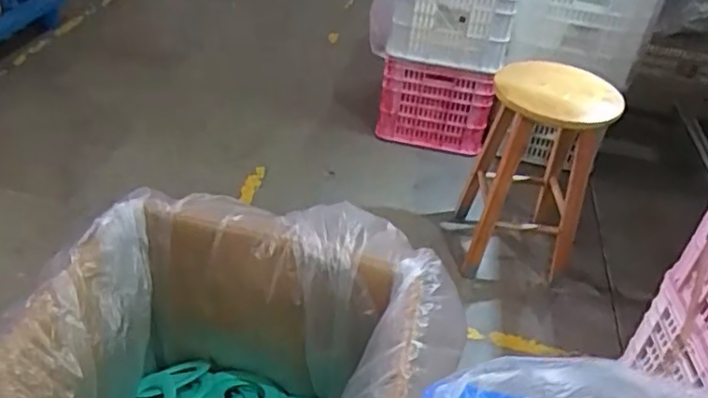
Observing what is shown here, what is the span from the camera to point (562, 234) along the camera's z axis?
5.127 ft

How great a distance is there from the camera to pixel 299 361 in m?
0.838

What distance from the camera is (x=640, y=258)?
1.719m

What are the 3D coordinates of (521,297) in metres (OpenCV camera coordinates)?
(0.423, 0.249, 1.562)

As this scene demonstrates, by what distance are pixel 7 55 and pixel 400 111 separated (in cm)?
134.6

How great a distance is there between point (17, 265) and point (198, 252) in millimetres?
984

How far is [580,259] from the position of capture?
1678mm

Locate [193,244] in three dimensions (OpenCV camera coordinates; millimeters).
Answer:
(-192, 54, 743)

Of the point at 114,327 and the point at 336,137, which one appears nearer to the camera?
the point at 114,327

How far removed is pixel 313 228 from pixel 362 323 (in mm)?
132

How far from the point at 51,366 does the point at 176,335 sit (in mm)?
264

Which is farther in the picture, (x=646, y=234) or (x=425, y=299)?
(x=646, y=234)

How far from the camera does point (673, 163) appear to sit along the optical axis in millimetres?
1951

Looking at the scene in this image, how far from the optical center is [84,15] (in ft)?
7.445

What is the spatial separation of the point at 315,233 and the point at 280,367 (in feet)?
0.788

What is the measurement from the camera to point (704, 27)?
199.5 centimetres

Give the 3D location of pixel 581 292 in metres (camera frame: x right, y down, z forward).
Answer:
(0.589, 0.243, 1.603)

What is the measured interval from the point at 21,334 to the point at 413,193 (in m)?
1.386

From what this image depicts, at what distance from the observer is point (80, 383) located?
0.621 meters

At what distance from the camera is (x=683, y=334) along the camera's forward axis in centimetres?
112.4

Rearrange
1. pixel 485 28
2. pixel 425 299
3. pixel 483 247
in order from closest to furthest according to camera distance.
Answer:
pixel 425 299 → pixel 483 247 → pixel 485 28

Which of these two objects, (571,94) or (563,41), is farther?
(563,41)

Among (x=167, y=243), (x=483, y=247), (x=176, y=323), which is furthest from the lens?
(x=483, y=247)
